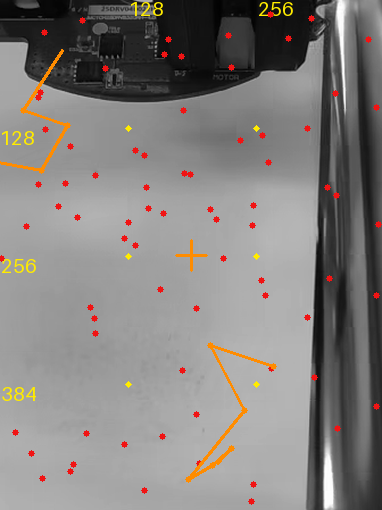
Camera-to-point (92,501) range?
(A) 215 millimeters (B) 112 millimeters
(B) 112 millimeters
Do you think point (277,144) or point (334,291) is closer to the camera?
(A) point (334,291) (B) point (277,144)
(A) point (334,291)
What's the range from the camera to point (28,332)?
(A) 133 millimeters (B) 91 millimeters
(A) 133 millimeters
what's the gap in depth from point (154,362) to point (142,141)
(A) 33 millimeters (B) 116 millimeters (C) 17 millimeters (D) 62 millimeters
(A) 33 millimeters
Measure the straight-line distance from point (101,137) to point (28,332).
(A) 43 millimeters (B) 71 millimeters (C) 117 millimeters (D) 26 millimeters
(B) 71 millimeters
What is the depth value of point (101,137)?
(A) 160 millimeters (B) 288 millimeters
(A) 160 millimeters
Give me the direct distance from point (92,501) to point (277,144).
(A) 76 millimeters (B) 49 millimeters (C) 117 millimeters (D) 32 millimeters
(C) 117 millimeters
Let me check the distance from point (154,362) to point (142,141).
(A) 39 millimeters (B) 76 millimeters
(B) 76 millimeters
